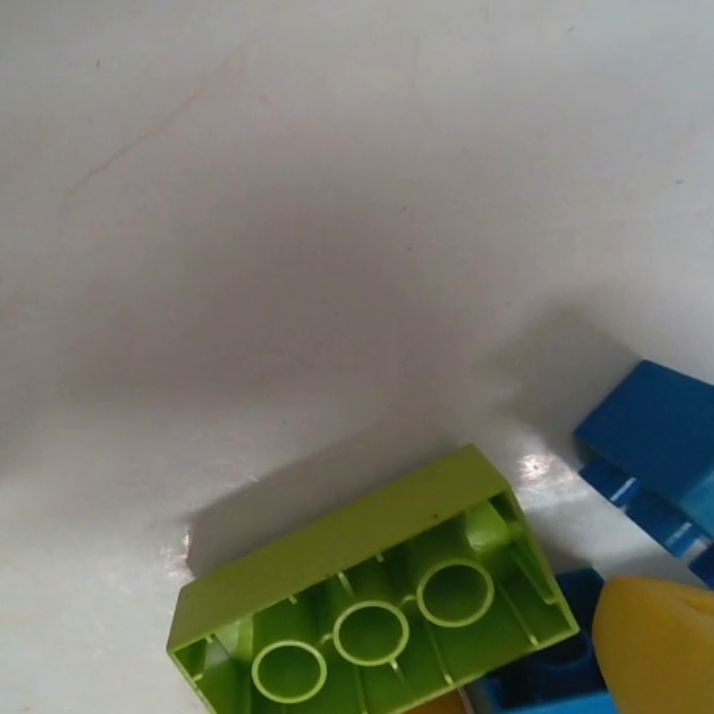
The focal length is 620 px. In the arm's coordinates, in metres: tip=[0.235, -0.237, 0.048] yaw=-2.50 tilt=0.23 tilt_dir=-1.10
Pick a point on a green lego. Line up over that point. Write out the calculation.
Green lego: at (342, 562)
Where the gripper would land: (278, 562)
Gap right in the image ≈ 0.010 m
Gap up in the image ≈ 0.002 m
Image right, in the arm's axes = (cos(yaw), sin(yaw)) = (cos(-2.50), sin(-2.50)) = (-0.801, -0.598)
Image up, in the arm's axes = (-sin(yaw), cos(yaw)) = (0.598, -0.801)
Move = gap right * image right + gap up * image up = 0.010 * (-0.801, -0.598) + 0.002 * (0.598, -0.801) = (-0.007, -0.008) m
Goal = tip + move = (0.235, -0.237) + (-0.007, -0.008) = (0.228, -0.245) m
Length of the move = sqrt((-0.007)^2 + (-0.008)^2) = 0.011 m
Already lined up (within 0.02 m)? 0.011 < 0.02, so yes
